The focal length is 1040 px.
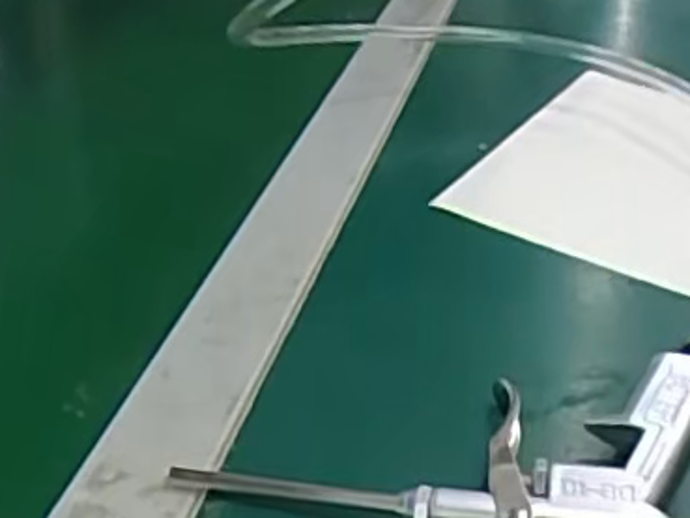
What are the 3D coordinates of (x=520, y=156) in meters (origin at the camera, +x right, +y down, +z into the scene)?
(0.088, -0.051, 0.518)

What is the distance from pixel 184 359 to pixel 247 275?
2.11 inches

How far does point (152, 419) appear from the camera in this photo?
350 mm

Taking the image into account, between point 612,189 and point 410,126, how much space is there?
0.375ft

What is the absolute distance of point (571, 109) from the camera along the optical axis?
552 mm

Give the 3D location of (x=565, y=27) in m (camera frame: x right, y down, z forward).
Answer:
(0.198, -0.208, 0.931)

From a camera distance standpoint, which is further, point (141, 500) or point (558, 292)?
point (558, 292)

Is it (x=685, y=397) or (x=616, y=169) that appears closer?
(x=685, y=397)

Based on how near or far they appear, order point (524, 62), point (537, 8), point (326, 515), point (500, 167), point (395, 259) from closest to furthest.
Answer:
point (326, 515) < point (395, 259) < point (500, 167) < point (524, 62) < point (537, 8)

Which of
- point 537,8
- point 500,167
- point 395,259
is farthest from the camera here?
point 537,8

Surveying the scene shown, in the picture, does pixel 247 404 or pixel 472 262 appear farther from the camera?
pixel 472 262

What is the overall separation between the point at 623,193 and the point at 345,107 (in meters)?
0.15

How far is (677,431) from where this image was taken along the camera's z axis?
32.6 cm

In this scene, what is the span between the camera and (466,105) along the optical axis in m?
0.58

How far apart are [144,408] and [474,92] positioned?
0.30 m

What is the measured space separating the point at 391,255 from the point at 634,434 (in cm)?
13.5

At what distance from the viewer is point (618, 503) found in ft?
0.98

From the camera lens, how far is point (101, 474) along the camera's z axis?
32.9 centimetres

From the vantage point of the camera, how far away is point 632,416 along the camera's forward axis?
330mm

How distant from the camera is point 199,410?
355 millimetres

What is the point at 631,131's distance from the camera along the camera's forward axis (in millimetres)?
536

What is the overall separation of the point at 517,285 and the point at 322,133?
0.15 m

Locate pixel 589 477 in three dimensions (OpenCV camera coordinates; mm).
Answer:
(73, 65, 309)
